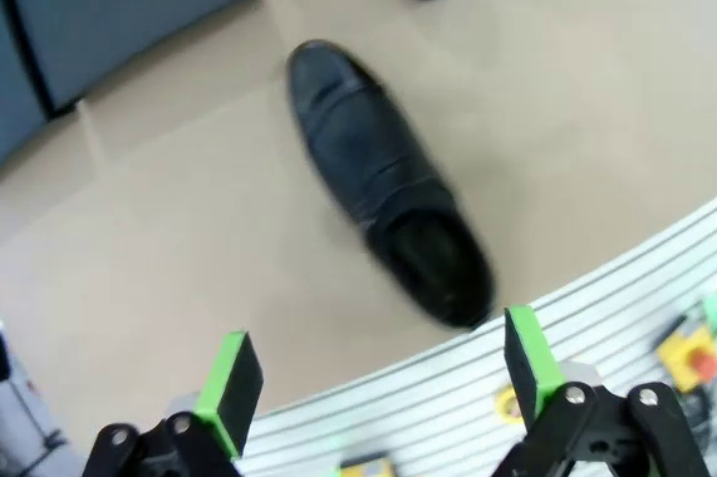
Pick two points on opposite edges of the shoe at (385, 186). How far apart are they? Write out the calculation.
Actual size: about 7.6 cm
Edge pixels: (346, 212), (428, 160)
Size in pixels = sqrt((428 - 346)^2 + (212 - 160)^2) = 97 px
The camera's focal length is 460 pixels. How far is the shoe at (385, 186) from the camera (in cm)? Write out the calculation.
Distance from the camera = focal length * actual size / size in pixels = 460 * 7.6 / 97 = 36.0 cm
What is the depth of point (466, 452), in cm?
58.9
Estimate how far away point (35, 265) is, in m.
0.439
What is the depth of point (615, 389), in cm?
56.6
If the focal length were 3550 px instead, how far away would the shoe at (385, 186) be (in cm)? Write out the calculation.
Distance from the camera = focal length * actual size / size in pixels = 3550 * 7.6 / 97 = 278.1 cm
